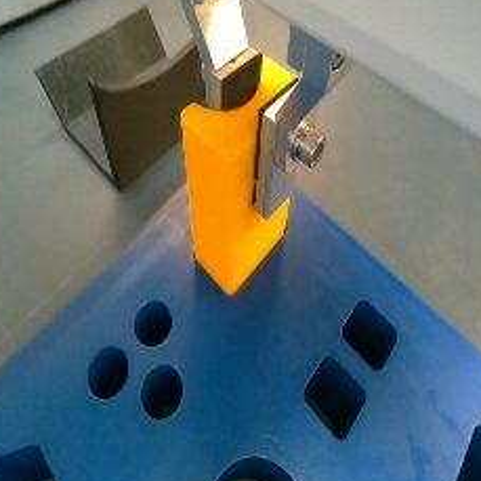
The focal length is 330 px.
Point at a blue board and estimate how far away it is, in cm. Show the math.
Pixel: (326, 383)
Opposite edges: (19, 351), (477, 351)
Size in pixels = 477 - 19 = 458 px
True size ≈ 22.6 cm
Distance from the camera = focal length * true size / size in pixels = 330 * 22.6 / 458 = 16.3 cm
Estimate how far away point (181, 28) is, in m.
0.380
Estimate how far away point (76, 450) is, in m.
0.138
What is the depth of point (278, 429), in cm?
14.5
